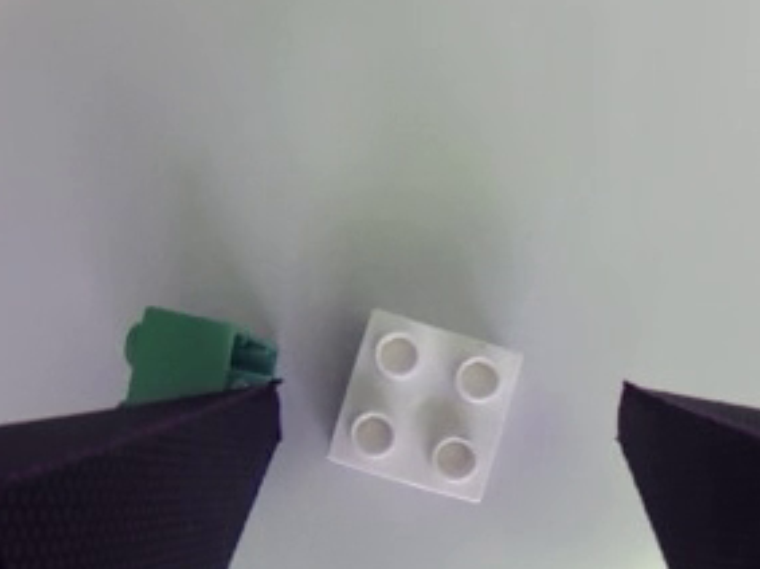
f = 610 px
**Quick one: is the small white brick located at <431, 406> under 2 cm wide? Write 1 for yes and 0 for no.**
0

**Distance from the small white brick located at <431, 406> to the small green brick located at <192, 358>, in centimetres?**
Approximately 4.6 cm

